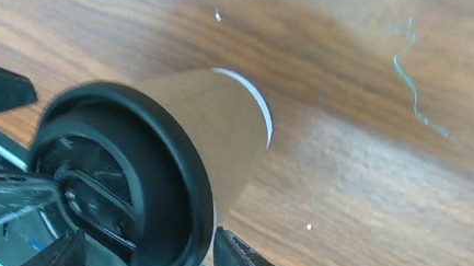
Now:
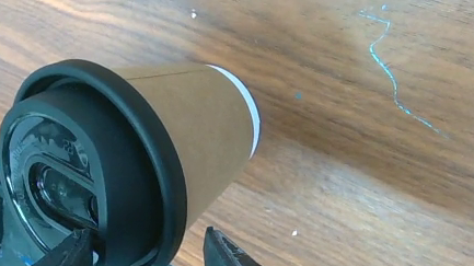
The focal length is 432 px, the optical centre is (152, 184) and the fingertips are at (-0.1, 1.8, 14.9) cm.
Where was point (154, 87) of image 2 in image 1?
[189, 111]
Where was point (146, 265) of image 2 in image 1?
out of view
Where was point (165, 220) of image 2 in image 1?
[193, 232]
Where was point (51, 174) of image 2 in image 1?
[83, 187]
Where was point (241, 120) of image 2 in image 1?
[260, 135]
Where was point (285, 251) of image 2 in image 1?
[298, 242]
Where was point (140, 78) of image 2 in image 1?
[175, 101]
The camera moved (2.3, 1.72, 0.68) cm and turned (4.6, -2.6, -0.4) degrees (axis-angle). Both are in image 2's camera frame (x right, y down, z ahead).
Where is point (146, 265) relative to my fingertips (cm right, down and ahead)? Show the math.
In image 1: out of view, so can't triangulate
Depth by eye ≈ 15.4 cm
Right of the camera = (x − centre x) × depth / focal length = (146 − 152) × 15.4 / 432 = -0.2 cm
Down from the camera = (y − centre y) × depth / focal length = (265 − 184) × 15.4 / 432 = 2.9 cm
Offset = (right, down, depth) − fingertips = (-0.2, 2.9, 15.4) − (-0.1, 1.8, 14.9) = (-0.1, 1.1, 0.5) cm
Between the fingers? maybe
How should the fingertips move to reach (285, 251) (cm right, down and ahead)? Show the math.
In image 1: (298, 242)
Lens distortion: small
With the camera's turn undone = (298, 242) rotated by (-4.6, 2.6, 0.4) degrees = (322, 280)
Shift in x = 322 − 285 = 37 px
Pixels from centre = 322 − 152 = 170 px
Depth = (focal length × move right − pixels from centre × move ahead) / shift = (432 × 2.3 − 170 × 0.68) / 37 = (993.6 − 115.6) / 37 = 878 / 37 = 23.7 cm
Right of the camera = (x − centre x) × depth / focal length = (285 − 152) × 23.7 / 432 = 7.3 cm
Down from the camera = (y − centre y) × depth / focal length = (251 − 184) × 23.7 / 432 = 3.7 cm
Offset = (right, down, depth) − fingertips = (7.3, 3.7, 23.7) − (-0.1, 1.8, 14.9) = (7.4, 1.9, 8.8) cm
Between the fingers? no
